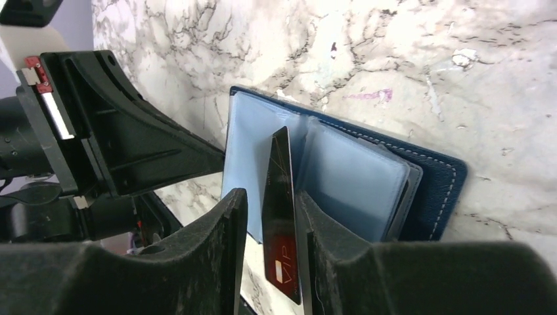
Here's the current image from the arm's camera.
* **the point at (218, 164) camera depth:** 22.1 cm
* **the point at (129, 167) camera depth:** 20.6 cm
* **the point at (144, 25) camera depth:** 32.2 cm
* **the point at (25, 165) camera depth:** 18.8 cm
* **the point at (259, 168) camera depth:** 18.4 cm
* **the point at (459, 139) camera depth:** 11.2 cm
* **distance from camera to the point at (305, 218):** 10.2 cm
* **est. distance the point at (144, 25) to the point at (129, 167):** 20.2 cm
